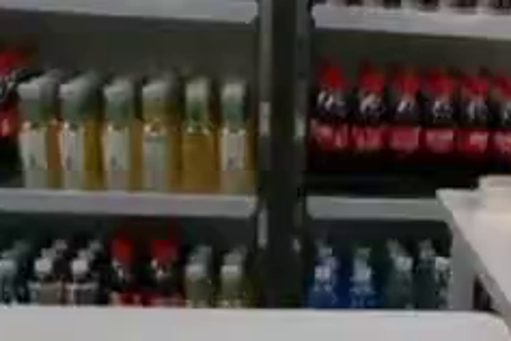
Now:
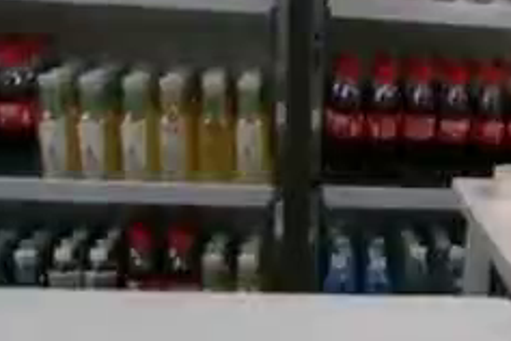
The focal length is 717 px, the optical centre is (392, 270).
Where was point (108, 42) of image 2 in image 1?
[91, 51]
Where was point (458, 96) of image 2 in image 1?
[442, 106]
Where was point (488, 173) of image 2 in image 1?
[473, 185]
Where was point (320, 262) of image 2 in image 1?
[304, 273]
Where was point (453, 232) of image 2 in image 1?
[439, 243]
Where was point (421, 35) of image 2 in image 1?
[405, 45]
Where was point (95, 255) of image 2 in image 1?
[77, 267]
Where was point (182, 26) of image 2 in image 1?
[165, 36]
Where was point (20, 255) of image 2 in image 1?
out of view
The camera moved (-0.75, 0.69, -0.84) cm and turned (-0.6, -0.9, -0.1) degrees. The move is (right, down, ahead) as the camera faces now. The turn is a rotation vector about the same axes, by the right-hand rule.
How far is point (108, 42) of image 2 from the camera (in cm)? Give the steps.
Same point in image 1: (91, 51)
Lens distortion: small
Corrected for the turn = (91, 51) rotated by (0.6, 0.9, 0.1) degrees = (104, 44)
Shift in x = 104 - 108 = -4 px, too small to triangulate
Depth by eye ≈ 157.9 cm
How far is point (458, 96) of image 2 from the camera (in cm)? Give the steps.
Same point in image 1: (442, 106)
Lens distortion: small
Corrected for the turn = (442, 106) rotated by (0.6, 0.9, 0.1) degrees = (454, 98)
Shift in x = 454 - 458 = -4 px, too small to triangulate
Depth by eye ≈ 140.6 cm
